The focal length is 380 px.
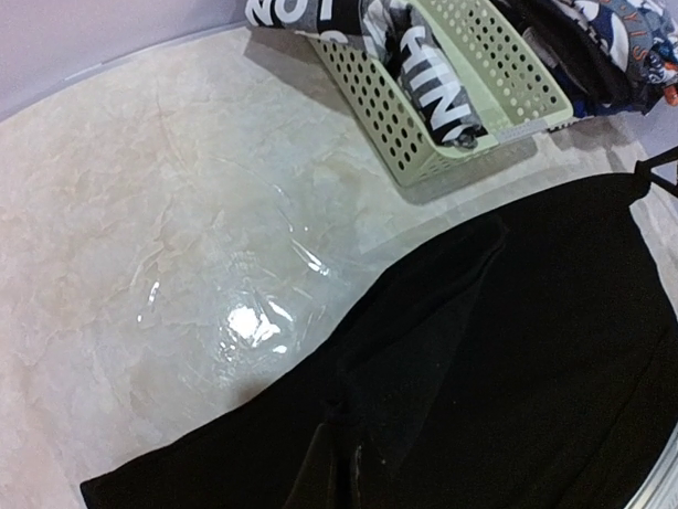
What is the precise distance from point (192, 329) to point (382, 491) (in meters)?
0.233

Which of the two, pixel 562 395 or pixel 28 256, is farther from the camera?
pixel 562 395

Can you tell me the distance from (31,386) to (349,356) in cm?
26.2

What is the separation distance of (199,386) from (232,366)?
30 mm

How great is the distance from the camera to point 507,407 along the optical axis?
29.8 centimetres

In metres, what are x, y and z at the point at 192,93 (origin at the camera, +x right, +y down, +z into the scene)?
(-0.140, -0.153, 0.318)

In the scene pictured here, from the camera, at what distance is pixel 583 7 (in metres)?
0.286

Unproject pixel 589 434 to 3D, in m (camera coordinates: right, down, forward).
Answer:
(0.267, 0.194, 0.309)

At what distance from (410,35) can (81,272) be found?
0.310 metres

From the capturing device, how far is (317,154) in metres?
0.329

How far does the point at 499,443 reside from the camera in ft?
0.942

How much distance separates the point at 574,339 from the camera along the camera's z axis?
336mm

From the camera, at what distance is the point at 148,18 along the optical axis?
298mm

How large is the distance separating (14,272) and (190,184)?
0.580 ft

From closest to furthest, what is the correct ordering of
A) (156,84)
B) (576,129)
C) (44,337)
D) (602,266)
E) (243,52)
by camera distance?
(44,337), (156,84), (243,52), (602,266), (576,129)

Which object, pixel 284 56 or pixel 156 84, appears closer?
pixel 156 84

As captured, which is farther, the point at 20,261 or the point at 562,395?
the point at 562,395

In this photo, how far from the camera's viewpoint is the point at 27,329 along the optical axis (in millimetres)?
228

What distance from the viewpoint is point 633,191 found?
364 millimetres

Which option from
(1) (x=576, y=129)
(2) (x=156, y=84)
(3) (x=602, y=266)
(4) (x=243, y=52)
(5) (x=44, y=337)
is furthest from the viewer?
(1) (x=576, y=129)

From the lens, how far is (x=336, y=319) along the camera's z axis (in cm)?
29.2

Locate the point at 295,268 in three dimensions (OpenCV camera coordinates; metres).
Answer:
(-0.034, 0.011, 0.296)

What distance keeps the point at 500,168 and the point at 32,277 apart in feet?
1.531
